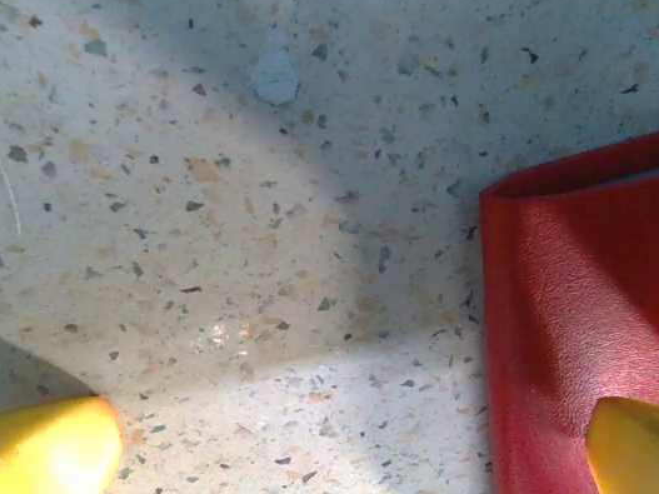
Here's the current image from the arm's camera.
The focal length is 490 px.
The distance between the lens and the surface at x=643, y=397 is 0.099 meters.
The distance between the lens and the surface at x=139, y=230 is 0.080 meters.
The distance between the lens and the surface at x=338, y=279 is 0.090 meters.
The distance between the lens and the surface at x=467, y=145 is 0.085 meters.
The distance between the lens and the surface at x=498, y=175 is 0.088 meters.
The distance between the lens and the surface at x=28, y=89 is 0.070 meters.
